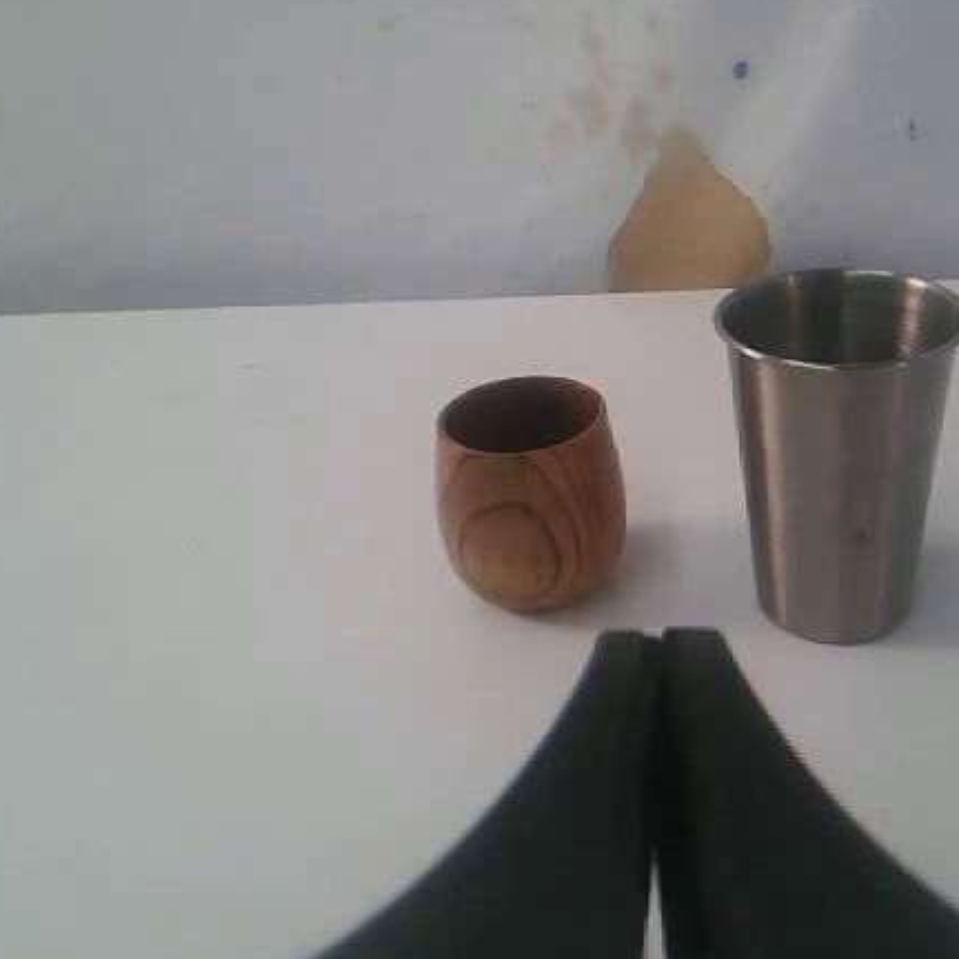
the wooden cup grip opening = 7 centimetres
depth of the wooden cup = 38 centimetres
